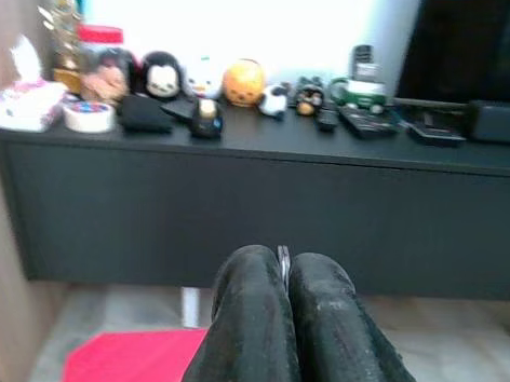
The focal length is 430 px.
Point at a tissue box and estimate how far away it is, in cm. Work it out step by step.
Pixel: (26, 107)
Endpoints: (25, 83), (25, 131)
Apparent span = 131 - 83 = 48 px
Real span ≈ 8.5 cm
Distance = focal length × real span / apparent span = 430 × 8.5 / 48 = 76.1 cm
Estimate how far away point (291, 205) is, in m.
0.872
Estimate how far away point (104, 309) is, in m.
1.191
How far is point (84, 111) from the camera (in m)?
0.806
